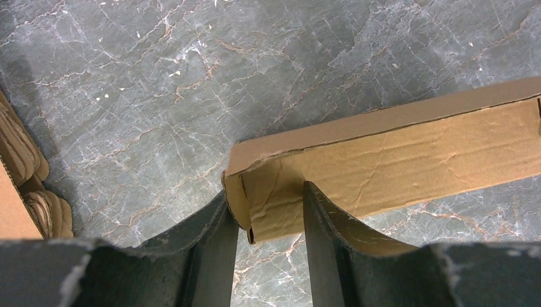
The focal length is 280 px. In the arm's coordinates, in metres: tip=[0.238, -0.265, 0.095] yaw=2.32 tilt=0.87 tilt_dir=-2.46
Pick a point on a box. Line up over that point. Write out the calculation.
Box: at (391, 158)
Spot straight below the gripper: (271, 188)
Offset right in the image ~ 0.067 m
Offset up in the image ~ 0.016 m
Image right, in the arm's axes = (cos(yaw), sin(yaw)) = (cos(2.32), sin(2.32)) = (-0.681, 0.732)
Image up, in the arm's axes = (-sin(yaw), cos(yaw)) = (-0.732, -0.681)
Move = offset right * image right + offset up * image up = 0.067 * (-0.681, 0.732) + 0.016 * (-0.732, -0.681) = (-0.057, 0.038) m
Target = tip + move = (0.238, -0.265) + (-0.057, 0.038) = (0.181, -0.227) m
Length of the move = sqrt((-0.057)**2 + 0.038**2) = 0.069 m
Lined up to begin with (within 0.02 m)? 0.069 >= 0.02, so no
